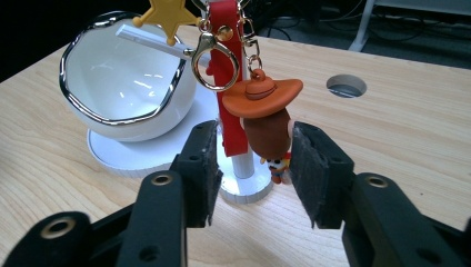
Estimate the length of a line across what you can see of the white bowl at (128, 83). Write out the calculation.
Real size ≈ 13.1 cm
Opposite edges: (75, 39), (173, 125)
Apparent size = √((173 - 75)² + (125 - 39)²) = 130 px
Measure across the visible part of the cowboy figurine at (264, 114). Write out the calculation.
Real size ≈ 3.0 cm
Opposite edges: (226, 107), (290, 120)
Apparent size = √((290 - 226)² + (120 - 107)²) = 65 px
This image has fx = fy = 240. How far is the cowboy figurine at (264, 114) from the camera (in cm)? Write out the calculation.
Depth = focal length × real size / apparent size = 240 × 3.0 / 65 = 11.1 cm
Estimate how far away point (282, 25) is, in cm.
176.9
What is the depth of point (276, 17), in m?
1.798
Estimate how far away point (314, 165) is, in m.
0.080
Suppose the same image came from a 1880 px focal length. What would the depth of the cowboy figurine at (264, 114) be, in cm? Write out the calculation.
Depth = focal length × real size / apparent size = 1880 × 3.0 / 65 = 86.8 cm
